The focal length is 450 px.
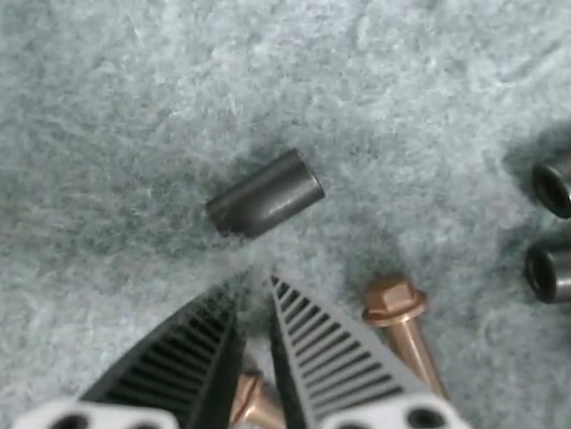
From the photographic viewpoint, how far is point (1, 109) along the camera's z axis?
153 millimetres

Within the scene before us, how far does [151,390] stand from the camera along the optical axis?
0.087 metres

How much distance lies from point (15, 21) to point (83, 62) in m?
0.028

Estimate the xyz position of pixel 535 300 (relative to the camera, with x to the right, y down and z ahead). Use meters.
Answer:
(0.078, 0.027, 0.146)

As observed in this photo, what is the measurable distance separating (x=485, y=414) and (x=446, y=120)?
9.4 centimetres

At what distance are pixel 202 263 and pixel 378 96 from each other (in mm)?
79

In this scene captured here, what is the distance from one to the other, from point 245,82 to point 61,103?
0.206 ft

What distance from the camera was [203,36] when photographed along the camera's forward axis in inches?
5.84

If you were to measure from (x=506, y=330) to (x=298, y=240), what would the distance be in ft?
0.235

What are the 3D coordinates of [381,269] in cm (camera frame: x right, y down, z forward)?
(3.1, 1.8, 14.7)

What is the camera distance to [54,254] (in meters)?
0.153

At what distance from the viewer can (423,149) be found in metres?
0.146

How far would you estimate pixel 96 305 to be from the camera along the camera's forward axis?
0.152m

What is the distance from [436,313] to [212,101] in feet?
0.326

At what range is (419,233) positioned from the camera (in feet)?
0.481

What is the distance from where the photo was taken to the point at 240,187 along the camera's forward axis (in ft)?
0.452

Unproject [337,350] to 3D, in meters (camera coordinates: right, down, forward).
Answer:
(0.011, 0.028, 0.095)

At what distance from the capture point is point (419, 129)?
14.6 centimetres
